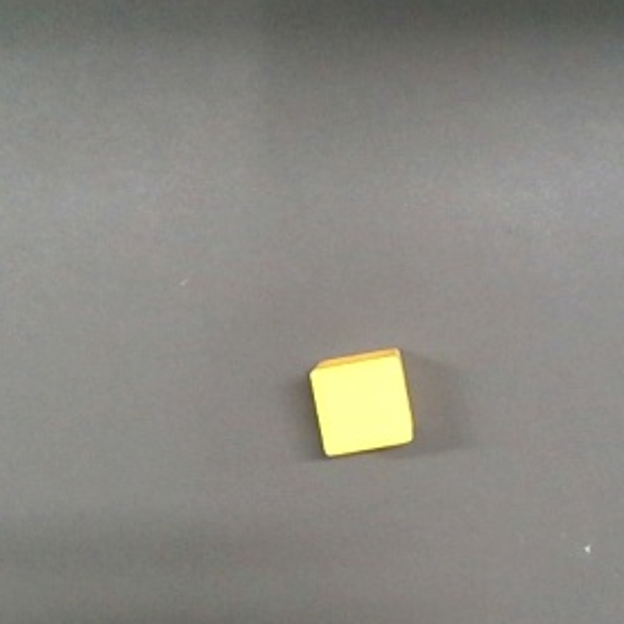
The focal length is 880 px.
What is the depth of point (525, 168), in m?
0.515
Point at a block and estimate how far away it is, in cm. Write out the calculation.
Location: (360, 392)
Opposite edges: (353, 355), (370, 448)
Size in pixels = √((370 - 353)² + (448 - 355)²) = 95 px
Physical size ≈ 5.3 cm
Distance = focal length × physical size / size in pixels = 880 × 5.3 / 95 = 49.1 cm
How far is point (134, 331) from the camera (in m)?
0.540
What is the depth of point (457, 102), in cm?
51.1
